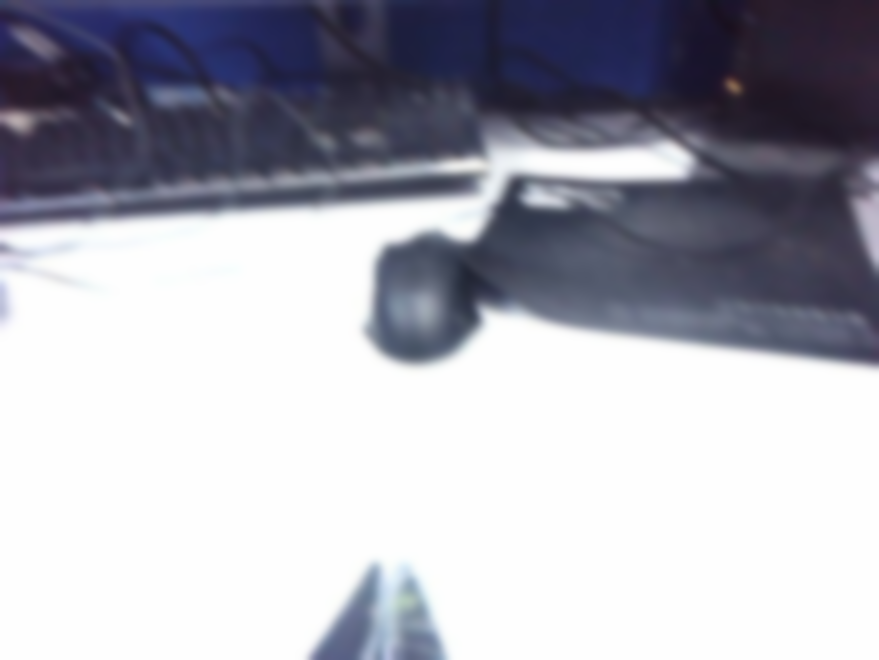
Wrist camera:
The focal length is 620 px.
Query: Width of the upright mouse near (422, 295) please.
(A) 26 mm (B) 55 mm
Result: B
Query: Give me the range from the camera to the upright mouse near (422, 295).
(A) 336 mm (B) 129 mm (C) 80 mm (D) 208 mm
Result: A
